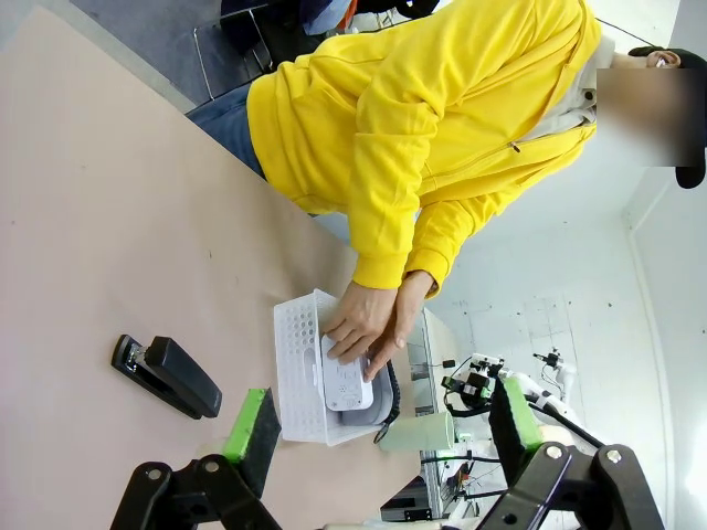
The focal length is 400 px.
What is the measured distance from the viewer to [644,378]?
2515 millimetres

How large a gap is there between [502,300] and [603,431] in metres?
1.389

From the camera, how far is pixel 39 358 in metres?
0.235

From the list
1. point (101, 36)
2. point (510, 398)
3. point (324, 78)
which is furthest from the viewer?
point (101, 36)

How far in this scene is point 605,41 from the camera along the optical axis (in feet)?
1.649

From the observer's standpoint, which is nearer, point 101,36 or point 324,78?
point 324,78

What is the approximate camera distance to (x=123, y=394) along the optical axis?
0.999 ft

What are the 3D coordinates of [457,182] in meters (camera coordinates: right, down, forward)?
(0.201, -0.171, 0.745)

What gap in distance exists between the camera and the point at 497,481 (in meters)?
2.197

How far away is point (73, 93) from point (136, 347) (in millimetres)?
254

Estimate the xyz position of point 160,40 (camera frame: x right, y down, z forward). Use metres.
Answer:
(-0.877, -1.050, 1.463)

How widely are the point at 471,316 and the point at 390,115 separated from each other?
2.955 m

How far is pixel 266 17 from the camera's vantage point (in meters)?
1.729

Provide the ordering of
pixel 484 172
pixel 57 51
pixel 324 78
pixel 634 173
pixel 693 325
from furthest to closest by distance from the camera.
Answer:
pixel 634 173
pixel 693 325
pixel 484 172
pixel 324 78
pixel 57 51

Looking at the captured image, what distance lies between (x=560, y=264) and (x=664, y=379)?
4.439 feet

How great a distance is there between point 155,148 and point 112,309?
7.59 inches

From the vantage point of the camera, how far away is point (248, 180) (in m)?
0.576

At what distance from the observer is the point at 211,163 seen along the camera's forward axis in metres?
0.497

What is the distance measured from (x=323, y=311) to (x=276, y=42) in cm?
161.4

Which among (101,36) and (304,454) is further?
(101,36)

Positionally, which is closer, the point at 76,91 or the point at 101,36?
the point at 76,91

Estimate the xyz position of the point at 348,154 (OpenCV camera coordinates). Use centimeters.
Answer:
(-0.9, -20.2, 67.1)

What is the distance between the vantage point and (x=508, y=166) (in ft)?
2.241
